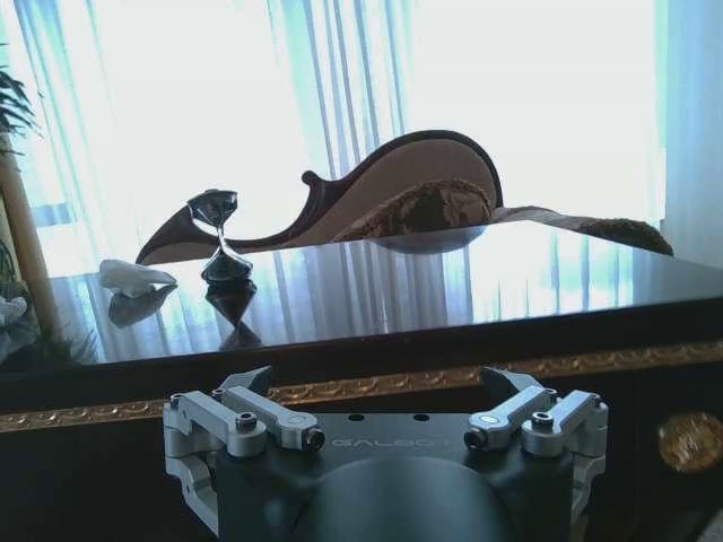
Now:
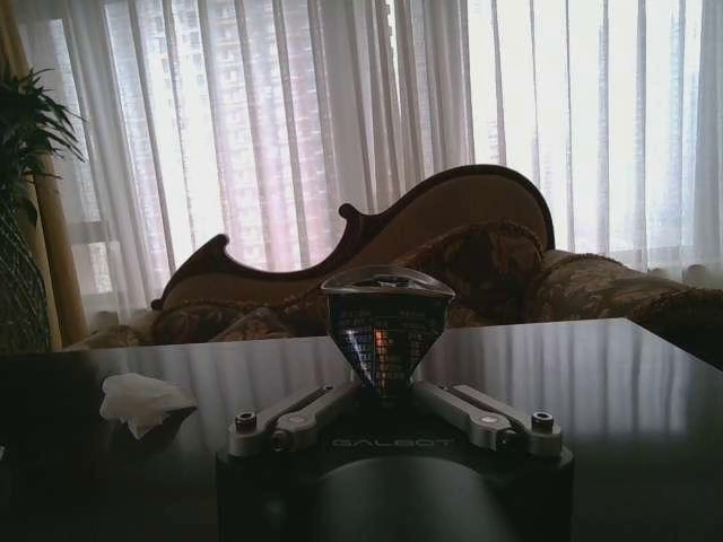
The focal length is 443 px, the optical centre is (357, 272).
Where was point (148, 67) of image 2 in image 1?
[105, 44]
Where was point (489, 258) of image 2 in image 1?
[441, 213]
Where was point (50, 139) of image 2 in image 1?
[7, 116]
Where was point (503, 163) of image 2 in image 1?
[453, 129]
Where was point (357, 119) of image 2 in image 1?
[317, 92]
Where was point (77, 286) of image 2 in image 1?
[45, 269]
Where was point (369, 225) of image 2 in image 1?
[331, 190]
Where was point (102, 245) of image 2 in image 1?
[68, 227]
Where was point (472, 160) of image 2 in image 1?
[425, 127]
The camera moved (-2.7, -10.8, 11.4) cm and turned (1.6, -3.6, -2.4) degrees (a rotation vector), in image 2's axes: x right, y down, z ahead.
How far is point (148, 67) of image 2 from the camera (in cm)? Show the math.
Same point in image 1: (105, 44)
Lens distortion: small
Without the rotation = (105, 44) rotated by (-1.6, 3.6, 2.4) degrees = (153, 57)
Parallax in y = 57 − 67 = -10 px
Pixels from centre = 57 − 272 = -215 px
Depth = (focal length × move down − pixels from centre × move ahead) / parallax = (443 × (-10.8) − (-215) × 11.4) / (-10) = (-4784.4 − (-2451)) / (-10) = -2333.4 / (-10) = 233.3 cm
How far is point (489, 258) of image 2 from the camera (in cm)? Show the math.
Same point in image 1: (441, 213)
Lens distortion: small
Without the rotation = (441, 213) rotated by (-1.6, 3.6, 2.4) degrees = (472, 229)
Parallax in y = 229 − 258 = -29 px
Pixels from centre = 229 − 272 = -43 px
Depth = (focal length × move down − pixels from centre × move ahead) / parallax = (443 × (-10.8) − (-43) × 11.4) / (-29) = (-4784.4 − (-490.2)) / (-29) = -4294.2 / (-29) = 148.1 cm
